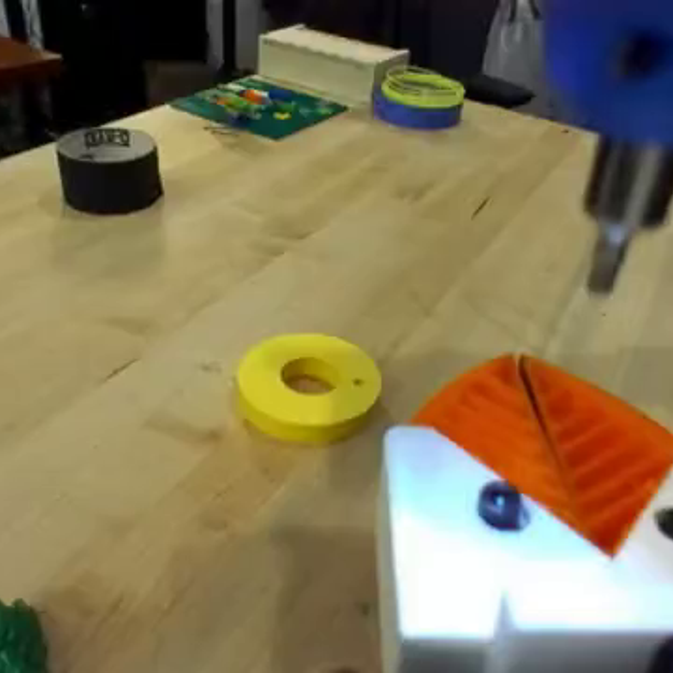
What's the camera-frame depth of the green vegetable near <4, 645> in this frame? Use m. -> 0.260m
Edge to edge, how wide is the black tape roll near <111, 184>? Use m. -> 0.081m
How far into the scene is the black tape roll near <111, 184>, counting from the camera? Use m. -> 0.582m
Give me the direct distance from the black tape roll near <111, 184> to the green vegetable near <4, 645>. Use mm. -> 416mm
